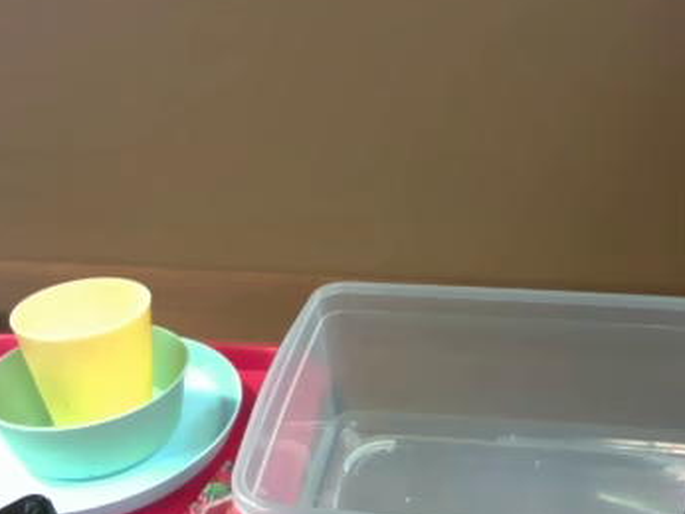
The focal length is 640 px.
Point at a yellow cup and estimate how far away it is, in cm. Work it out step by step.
Position in the image: (60, 335)
Edges: (29, 367), (151, 331)
Span in the image = √((151 − 29)² + (367 − 331)²) = 127 px
True span ≈ 6.5 cm
Depth = focal length × true span / span in the image = 640 × 6.5 / 127 = 32.8 cm
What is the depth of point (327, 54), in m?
0.542
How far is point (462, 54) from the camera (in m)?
0.529
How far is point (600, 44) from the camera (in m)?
0.515
